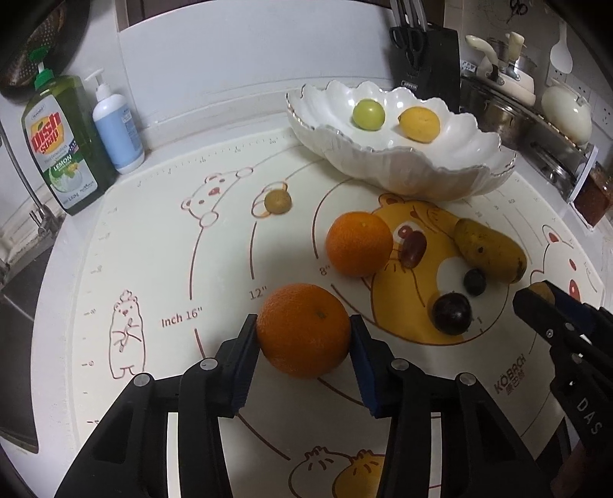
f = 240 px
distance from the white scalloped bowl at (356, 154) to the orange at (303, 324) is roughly 13.7cm
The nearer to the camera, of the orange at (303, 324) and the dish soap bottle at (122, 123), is the orange.
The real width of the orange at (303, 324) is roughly 4.1cm.
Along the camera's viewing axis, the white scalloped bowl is 16.8cm out.
